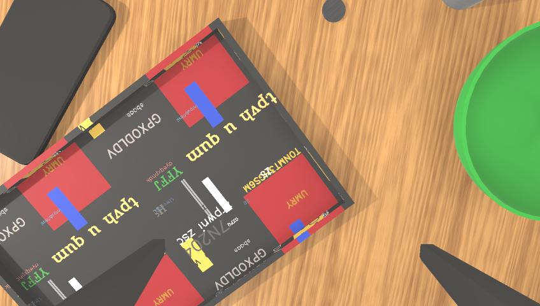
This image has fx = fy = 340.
how far apart the surface at column 372, row 148 and the surface at column 91, row 169
[A] 74 millimetres
[B] 240 millimetres
[C] 432 millimetres
[D] 133 millimetres
[B] 240 millimetres
how far apart the bowl near column 504, row 123 and the coin near column 333, row 10
[A] 295 millimetres
[B] 174 millimetres
[B] 174 millimetres
how far apart the phone near column 44, row 67 and the tray near column 171, row 182
[A] 274 millimetres
[B] 134 millimetres
[B] 134 millimetres
how far apart the surface at column 163, row 184 and the surface at column 444, row 116
[A] 367 millimetres
[B] 247 millimetres
[B] 247 millimetres
how far apart the surface at column 135, row 72 and the surface at column 346, row 192
[A] 201 millimetres
[B] 134 millimetres
[C] 90 millimetres
[A] 201 millimetres
Checking: how far is the coin near column 333, row 10 from my camera right now?
[A] 190 millimetres
[B] 130 millimetres
[C] 278 millimetres
[D] 89 millimetres
[C] 278 millimetres
